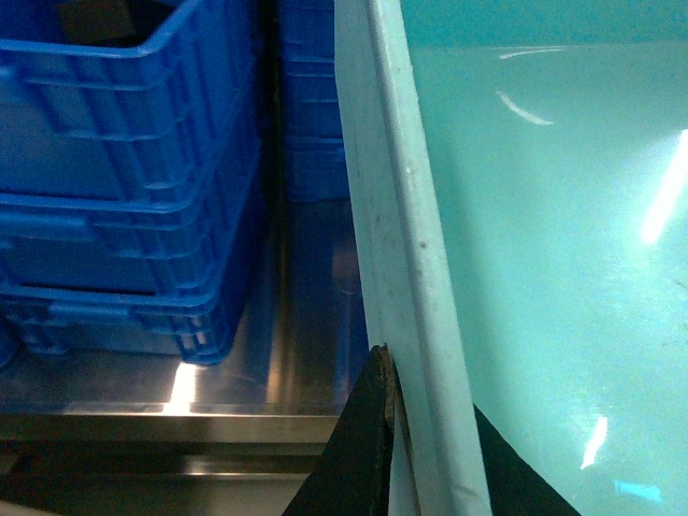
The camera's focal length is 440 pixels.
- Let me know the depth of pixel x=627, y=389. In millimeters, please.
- 149 mm or so.
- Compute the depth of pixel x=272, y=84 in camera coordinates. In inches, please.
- I'd estimate 32.7 in.
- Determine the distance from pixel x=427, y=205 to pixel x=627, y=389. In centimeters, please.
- About 12.9 cm, straight-line.
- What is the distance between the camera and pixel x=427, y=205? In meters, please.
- 0.063 m, roughly.
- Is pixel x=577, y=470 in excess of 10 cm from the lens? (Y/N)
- Y
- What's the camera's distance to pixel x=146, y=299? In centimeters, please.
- About 55.2 cm.
